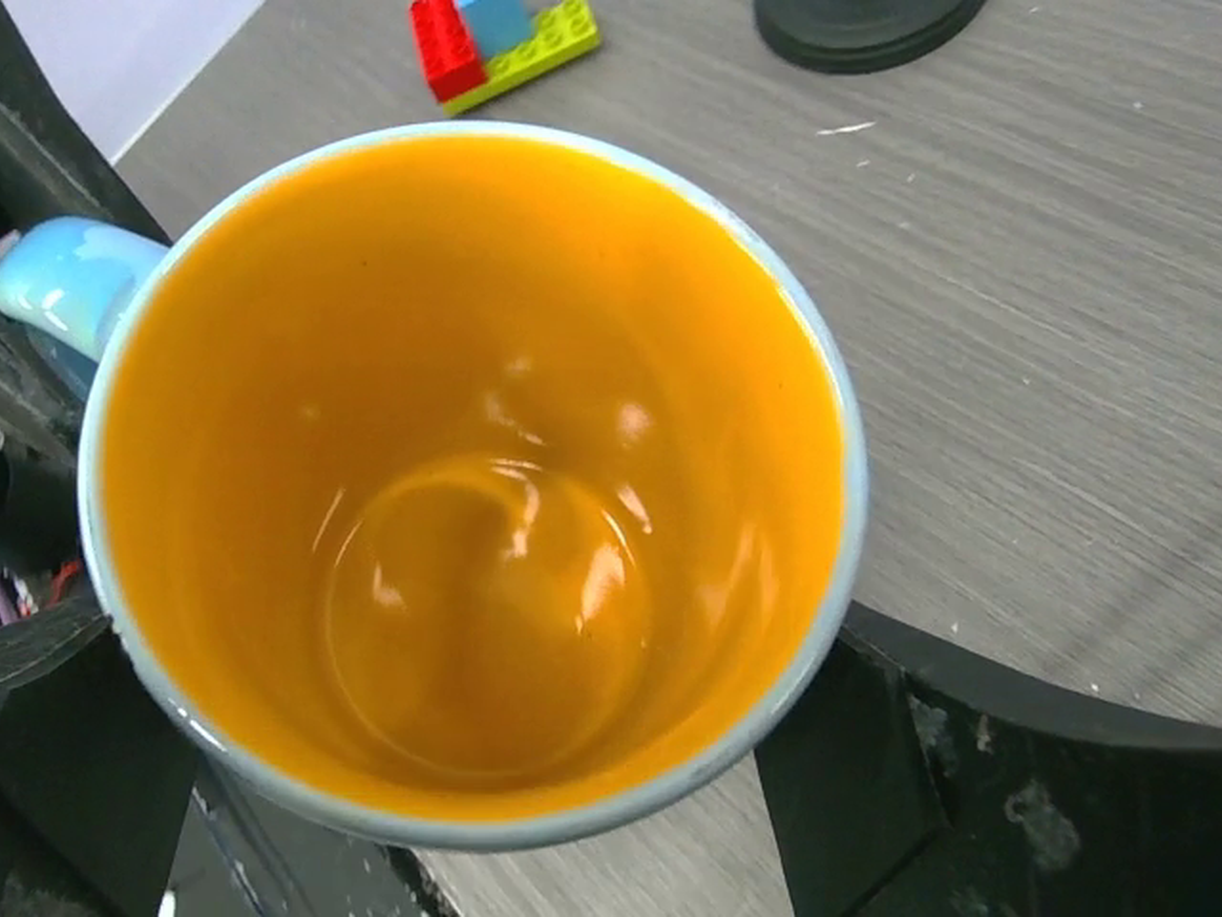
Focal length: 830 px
Laying a cloth over one half of the frame, right or left, which half leaves the blue handle uncovered? right
To separate the blue handle from the orange mug by inserting the gripper between them, on which side of the blue handle does it enter in the image, left or right? right
